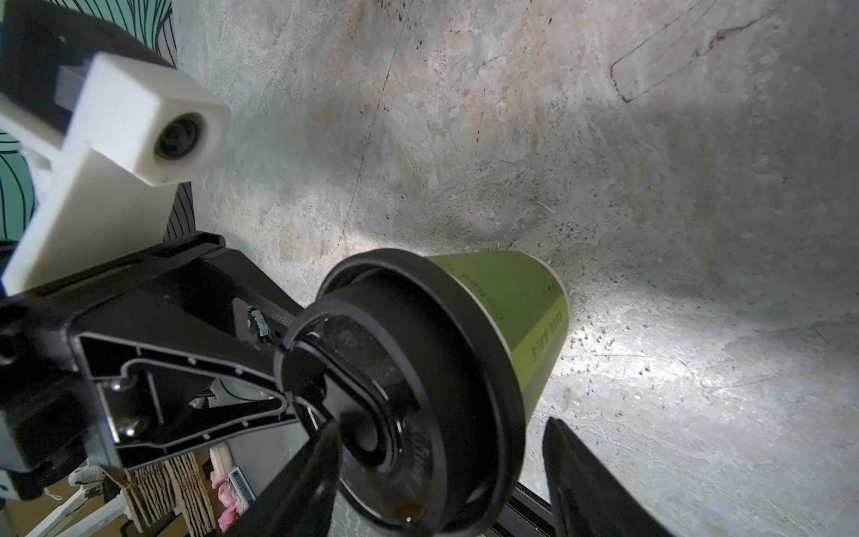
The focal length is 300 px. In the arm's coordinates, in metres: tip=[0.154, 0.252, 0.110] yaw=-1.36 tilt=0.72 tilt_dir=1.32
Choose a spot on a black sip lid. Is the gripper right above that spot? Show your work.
Black sip lid: at (418, 372)
Going straight down, the gripper lands at: (438, 437)
Offset right in the image ~ 0.010 m (measured parallel to the ground, though from here the point appears left of the landing spot)
Offset up in the image ~ 0.032 m
Image right, in the arm's axes = (cos(yaw), sin(yaw)) = (cos(-1.36), sin(-1.36)) = (0.209, -0.978)
Image up, in the arm's axes = (-sin(yaw), cos(yaw)) = (0.978, 0.209)
Move = offset right * image right + offset up * image up = 0.010 * (0.209, -0.978) + 0.032 * (0.978, 0.209) = (0.033, -0.003) m
Goal = tip + move = (0.154, 0.252) + (0.033, -0.003) = (0.187, 0.249) m
Distance to move = sqrt(0.033**2 + (-0.003)**2) = 0.033 m
Lined up (within 0.02 m)? 0.033 >= 0.02, so no
